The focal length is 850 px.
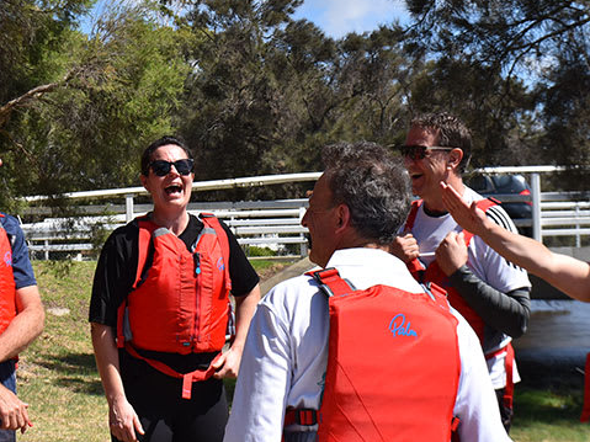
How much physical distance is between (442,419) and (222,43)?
3367cm

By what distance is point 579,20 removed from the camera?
852 centimetres

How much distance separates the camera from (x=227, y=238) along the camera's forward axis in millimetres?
3904

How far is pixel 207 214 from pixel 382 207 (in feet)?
6.08

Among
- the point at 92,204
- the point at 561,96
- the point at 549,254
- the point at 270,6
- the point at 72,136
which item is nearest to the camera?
the point at 549,254

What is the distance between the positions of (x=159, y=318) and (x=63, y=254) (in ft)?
39.3

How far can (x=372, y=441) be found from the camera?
75.7 inches

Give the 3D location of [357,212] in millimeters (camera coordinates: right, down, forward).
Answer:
(161, -22, 2166)

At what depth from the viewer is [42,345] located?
470 inches

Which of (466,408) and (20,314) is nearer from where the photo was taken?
(466,408)

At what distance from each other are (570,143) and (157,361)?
6.13 m

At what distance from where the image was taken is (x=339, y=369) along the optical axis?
1.92m

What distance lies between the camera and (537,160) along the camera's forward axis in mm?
9129

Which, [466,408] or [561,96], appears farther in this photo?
[561,96]

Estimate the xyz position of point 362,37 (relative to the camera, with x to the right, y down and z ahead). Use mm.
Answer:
(2914, -7884, 36388)

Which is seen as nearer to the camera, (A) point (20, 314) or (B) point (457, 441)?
(B) point (457, 441)

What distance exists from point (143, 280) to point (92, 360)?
866 centimetres

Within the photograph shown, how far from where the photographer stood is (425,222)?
3.57 metres

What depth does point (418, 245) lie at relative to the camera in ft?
11.3

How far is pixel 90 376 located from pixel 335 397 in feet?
30.8

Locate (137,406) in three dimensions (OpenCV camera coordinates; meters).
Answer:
(-0.65, 0.77, 3.51)

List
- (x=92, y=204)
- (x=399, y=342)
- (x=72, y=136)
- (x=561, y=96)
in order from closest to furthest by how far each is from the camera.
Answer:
(x=399, y=342) → (x=561, y=96) → (x=72, y=136) → (x=92, y=204)

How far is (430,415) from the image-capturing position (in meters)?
1.97
